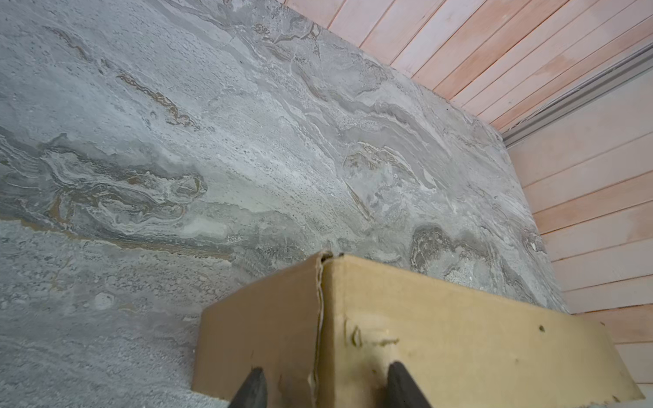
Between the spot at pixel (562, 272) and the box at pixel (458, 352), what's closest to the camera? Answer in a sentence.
That's the box at pixel (458, 352).
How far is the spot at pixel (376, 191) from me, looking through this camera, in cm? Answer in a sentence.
I'd estimate 39.1 cm.
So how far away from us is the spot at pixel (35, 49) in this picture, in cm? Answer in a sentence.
It's roughly 21.8 cm from the lens.
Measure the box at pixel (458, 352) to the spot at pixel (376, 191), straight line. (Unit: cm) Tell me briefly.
Straight line: 28.5 cm.
